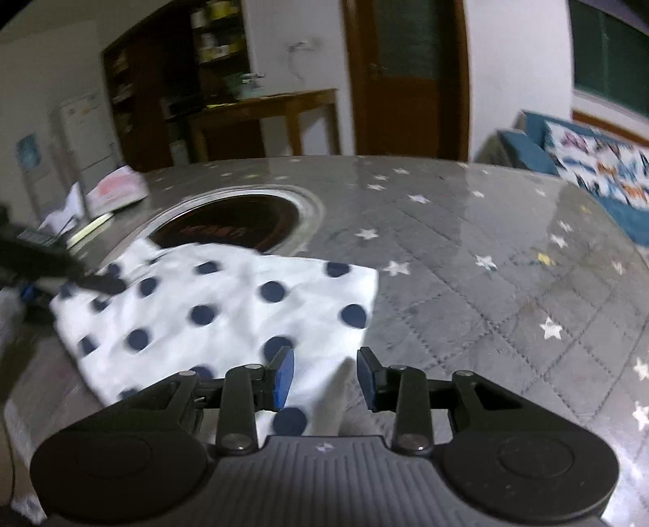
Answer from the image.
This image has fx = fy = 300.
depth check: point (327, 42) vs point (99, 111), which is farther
point (99, 111)
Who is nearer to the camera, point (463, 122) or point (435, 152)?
point (463, 122)
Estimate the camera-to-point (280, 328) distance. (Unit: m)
about 0.19 m
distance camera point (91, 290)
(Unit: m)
about 0.20 m
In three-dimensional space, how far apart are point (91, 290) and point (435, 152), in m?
about 2.43 m
